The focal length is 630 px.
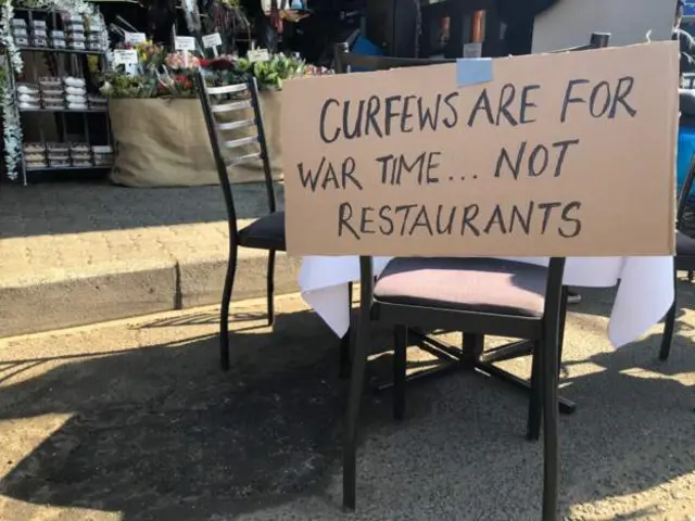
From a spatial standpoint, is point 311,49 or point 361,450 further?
point 311,49

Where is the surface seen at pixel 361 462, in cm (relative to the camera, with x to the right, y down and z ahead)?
(5, 67, 210)

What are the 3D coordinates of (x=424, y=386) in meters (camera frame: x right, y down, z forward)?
(0.32, 0.52, 2.61)

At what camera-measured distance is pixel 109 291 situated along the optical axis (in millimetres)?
3252

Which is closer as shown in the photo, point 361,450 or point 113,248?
point 361,450

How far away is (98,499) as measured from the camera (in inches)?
75.4

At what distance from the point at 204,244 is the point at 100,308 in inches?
30.4

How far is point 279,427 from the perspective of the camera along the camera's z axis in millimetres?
2322

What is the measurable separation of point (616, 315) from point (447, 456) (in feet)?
2.48

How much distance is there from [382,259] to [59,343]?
5.55 ft

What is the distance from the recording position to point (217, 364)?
9.30 feet

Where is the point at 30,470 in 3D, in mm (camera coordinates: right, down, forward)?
(-1026, 681, 2049)

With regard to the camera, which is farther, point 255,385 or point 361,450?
point 255,385

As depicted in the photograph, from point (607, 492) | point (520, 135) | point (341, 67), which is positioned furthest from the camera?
point (341, 67)

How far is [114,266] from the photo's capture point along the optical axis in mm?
3328

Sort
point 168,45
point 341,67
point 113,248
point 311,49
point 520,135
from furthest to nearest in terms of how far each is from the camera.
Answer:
point 311,49
point 168,45
point 113,248
point 341,67
point 520,135

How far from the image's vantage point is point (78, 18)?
17.3 feet

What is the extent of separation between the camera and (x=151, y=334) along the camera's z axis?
3.13m

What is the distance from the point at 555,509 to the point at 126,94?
4.61 metres

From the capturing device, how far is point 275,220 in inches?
111

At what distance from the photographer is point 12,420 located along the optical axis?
7.66ft

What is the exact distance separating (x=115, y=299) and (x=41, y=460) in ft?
4.21

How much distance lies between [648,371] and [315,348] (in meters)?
1.49
